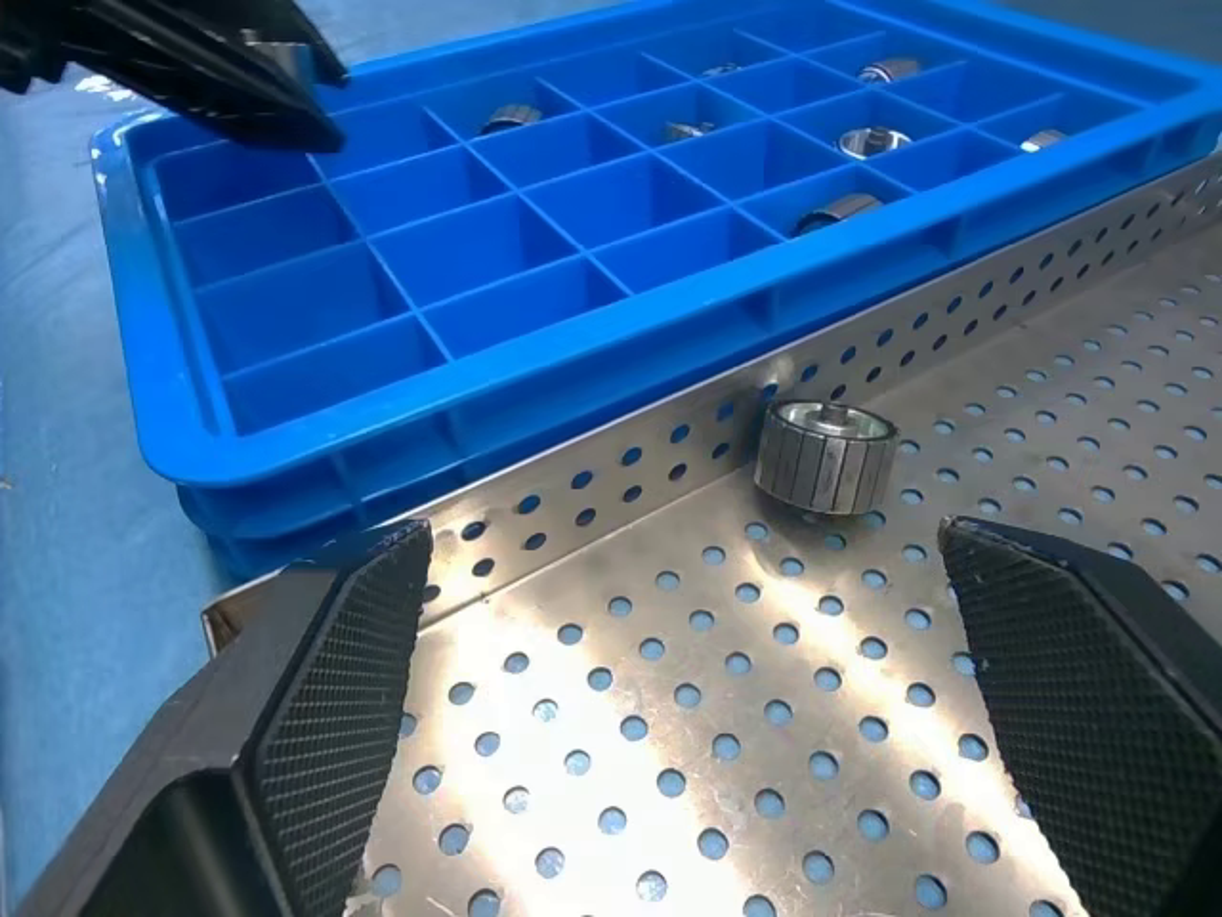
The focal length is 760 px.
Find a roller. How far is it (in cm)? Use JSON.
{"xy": [825, 455], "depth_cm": 20.0}
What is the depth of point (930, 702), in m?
0.185
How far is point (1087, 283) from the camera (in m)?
0.298
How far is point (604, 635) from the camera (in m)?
0.199
